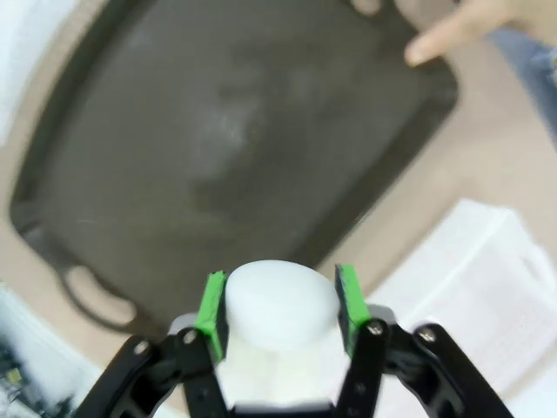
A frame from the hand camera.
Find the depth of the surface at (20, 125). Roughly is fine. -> 25 centimeters.
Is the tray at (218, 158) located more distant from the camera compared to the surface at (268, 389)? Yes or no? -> No.
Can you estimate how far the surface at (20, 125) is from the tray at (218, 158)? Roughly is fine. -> 23 centimeters.
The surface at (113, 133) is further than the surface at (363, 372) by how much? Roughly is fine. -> 17 centimeters.
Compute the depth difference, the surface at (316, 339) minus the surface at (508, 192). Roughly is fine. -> -15 centimeters.
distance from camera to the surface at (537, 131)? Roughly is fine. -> 26 centimeters.
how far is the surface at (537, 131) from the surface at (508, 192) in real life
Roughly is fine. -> 8 centimeters.
